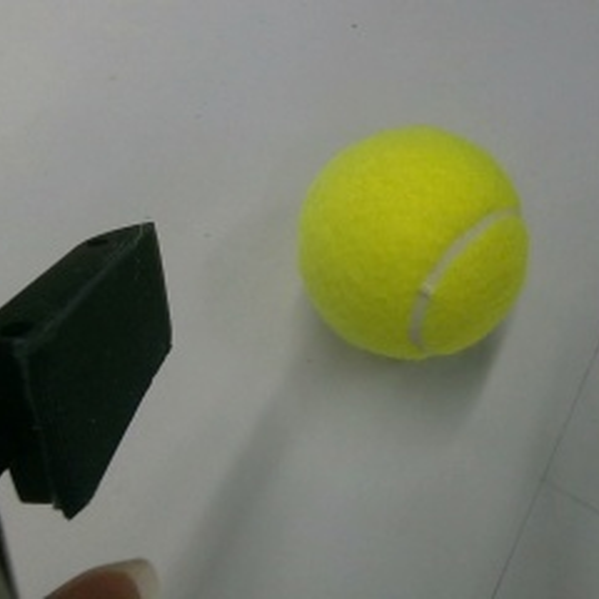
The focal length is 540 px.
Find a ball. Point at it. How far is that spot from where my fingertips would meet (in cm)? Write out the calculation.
Where the fingertips would meet: at (380, 276), depth ≈ 10.8 cm
Ball: at (415, 245), depth ≈ 12.8 cm
Ahead = object depth - fingertip depth = 12.8 - 10.8 = 2.0 cm
Right of the fingertips ≈ 0.9 cm
Down from the fingertips ≈ -0.8 cm
Straight-line distance = sqrt(ahead^2 + right^2 + down^2) = sqrt(2.0^2 + 0.9^2 + (-0.8)^2) = 2.3 cm
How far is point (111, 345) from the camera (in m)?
0.080
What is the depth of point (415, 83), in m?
0.231
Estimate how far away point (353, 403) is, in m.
0.173
